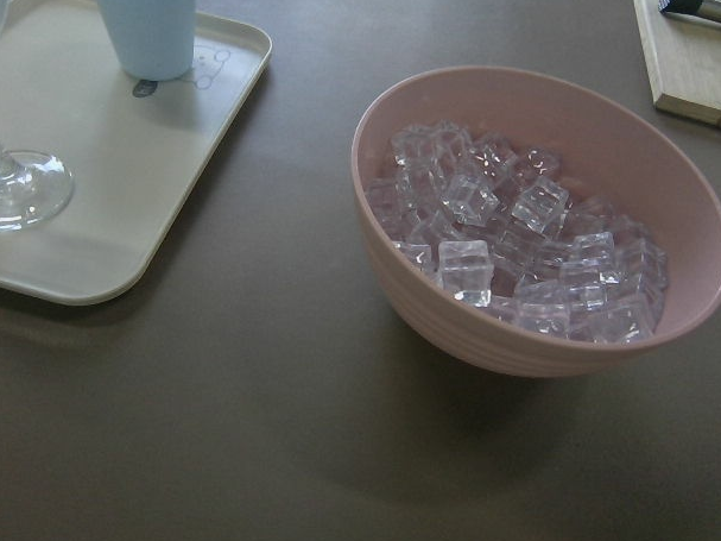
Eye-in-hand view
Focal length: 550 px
the spot at pixel <333, 337> ↔ the spot at pixel <26, 285> distance (centimeters)	17.5
distance the spot at pixel <320, 491> to the spot at pixel <500, 419> (centimeters)	10.6
direct distance the spot at pixel <482, 521>–the spot at pixel <530, 200> (centimeters)	17.9
sensor-to-spot at pixel <500, 419> distance (centimeters)	30.3
the spot at pixel <449, 131> observed depth (centimeters)	34.3
deeper of the spot at pixel <26, 285> and the spot at pixel <482, 521>	spot at pixel <26, 285>
